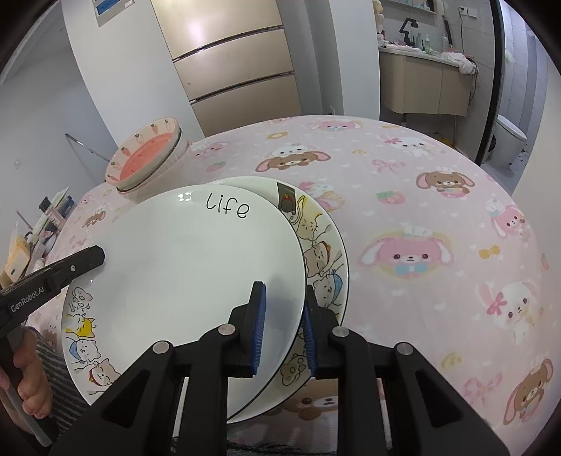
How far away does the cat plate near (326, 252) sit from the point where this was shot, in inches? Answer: The camera is 5.4 in from the cat plate near (326, 252).
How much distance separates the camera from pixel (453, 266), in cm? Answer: Pixel (453, 266) sits about 14.0 cm away.
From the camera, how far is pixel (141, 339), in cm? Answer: Roughly 13.5 cm.
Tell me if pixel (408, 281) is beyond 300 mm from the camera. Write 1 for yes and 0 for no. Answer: 0
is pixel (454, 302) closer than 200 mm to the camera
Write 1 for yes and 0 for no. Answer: 1
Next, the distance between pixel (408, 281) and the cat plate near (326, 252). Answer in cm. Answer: The distance is about 7.6 cm.
